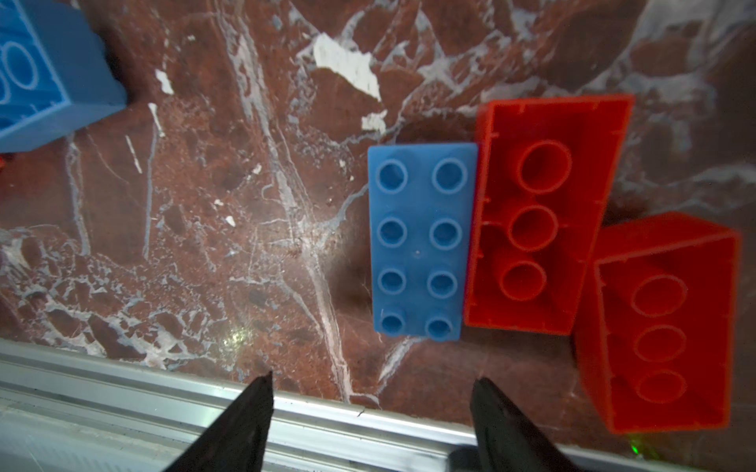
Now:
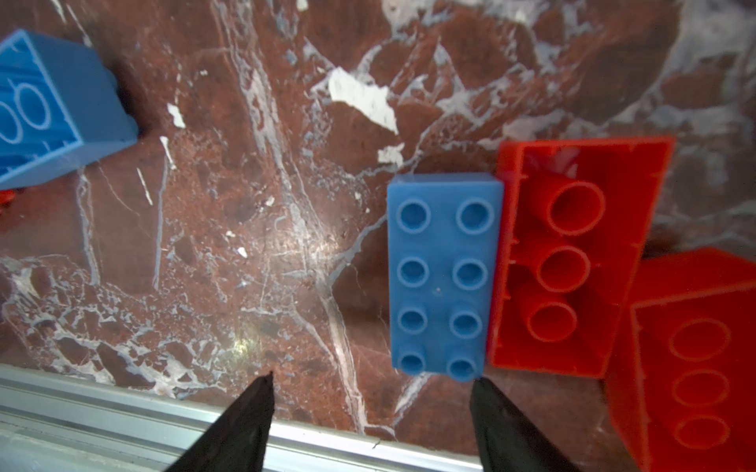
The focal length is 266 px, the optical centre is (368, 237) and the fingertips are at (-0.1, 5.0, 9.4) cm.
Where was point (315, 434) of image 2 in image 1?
[303, 404]
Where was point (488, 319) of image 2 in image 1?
[464, 280]
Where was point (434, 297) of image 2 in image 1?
[412, 259]
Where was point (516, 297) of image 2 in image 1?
[488, 256]
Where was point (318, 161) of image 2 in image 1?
[304, 128]
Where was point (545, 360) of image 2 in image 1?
[516, 318]
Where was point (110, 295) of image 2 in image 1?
[100, 266]
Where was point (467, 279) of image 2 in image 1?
[444, 239]
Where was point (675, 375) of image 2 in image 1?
[637, 331]
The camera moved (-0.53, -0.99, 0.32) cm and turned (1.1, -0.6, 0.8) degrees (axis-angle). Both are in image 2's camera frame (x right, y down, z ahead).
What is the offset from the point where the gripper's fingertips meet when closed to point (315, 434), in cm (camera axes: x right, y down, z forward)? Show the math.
Same point in image 1: (303, 404)
Lens distortion: small
Corrected for the turn = (303, 404) rotated by (-1.1, 0.6, -0.8) degrees = (308, 412)
Parallax in y = 412 - 434 = -22 px
Pixels from centre = 412 - 237 = 175 px
Depth = (focal length · move down - pixels from centre · move ahead) / parallax = (266 · (-0.99) - 175 · 0.32) / (-22) = (-263.34 - 56) / (-22) = -319.34 / (-22) = 14.5 cm
Right of the camera ≈ -2.8 cm
Down from the camera ≈ 10.1 cm
From the fingertips = (right, down, depth) - fingertips = (-2.8, 10.1, 14.5) - (-0.1, 5.0, 9.4) = (-2.7, 5.1, 5.1) cm
Between the fingers? no
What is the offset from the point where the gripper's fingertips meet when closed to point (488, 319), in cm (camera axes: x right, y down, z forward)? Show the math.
Same point in image 1: (464, 280)
Lens distortion: small
Corrected for the turn = (464, 280) rotated by (-1.1, 0.6, -0.8) degrees = (468, 284)
Parallax in y = 284 - 319 = -35 px
Pixels from centre = 284 - 237 = 47 px
Depth = (focal length · move down - pixels from centre · move ahead) / parallax = (266 · (-0.99) - 47 · 0.32) / (-35) = (-263.34 - 15.04) / (-35) = -278.38 / (-35) = 8.0 cm
Right of the camera = (x - centre x) · depth / focal length = (488 - 368) · 8.0 / 266 = 3.6 cm
Down from the camera = (y - centre y) · depth / focal length = (319 - 237) · 8.0 / 266 = 2.5 cm
From the fingertips = (right, down, depth) - fingertips = (3.6, 2.5, 8.0) - (-0.1, 5.0, 9.4) = (3.7, -2.5, -1.4) cm
Between the fingers? no
